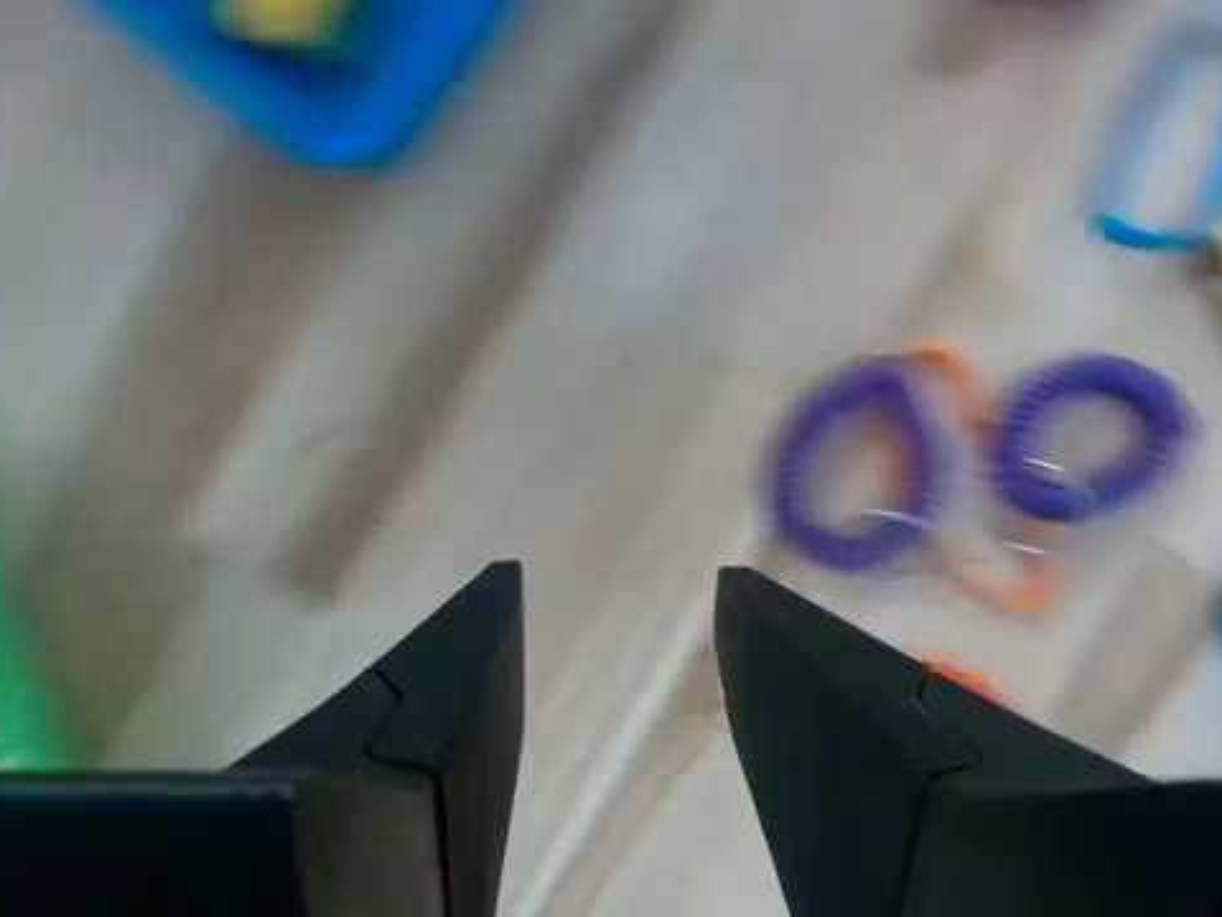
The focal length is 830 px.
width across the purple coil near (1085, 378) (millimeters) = 41
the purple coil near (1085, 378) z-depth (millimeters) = 214
